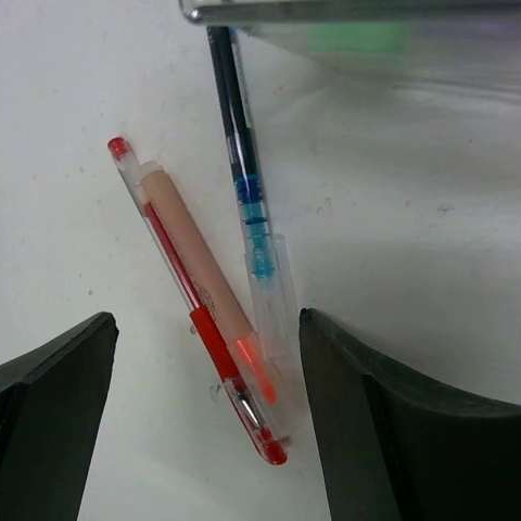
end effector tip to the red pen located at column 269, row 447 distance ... 5.9 centimeters.
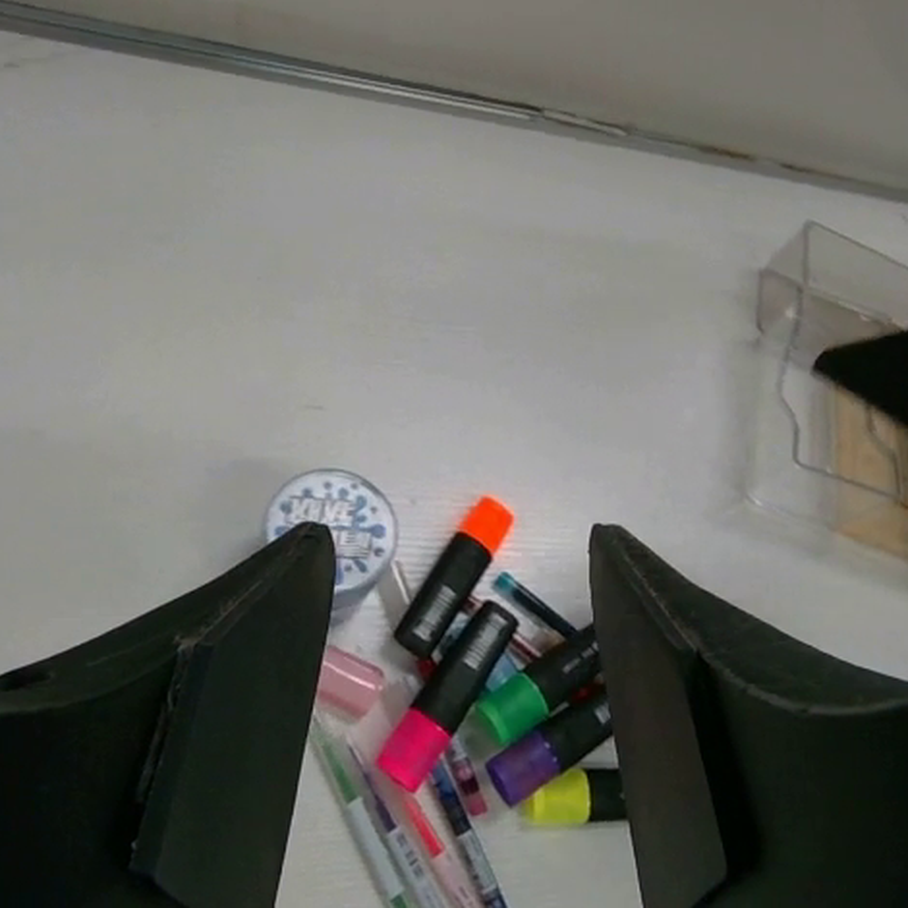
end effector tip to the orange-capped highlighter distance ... 27.8 centimeters.
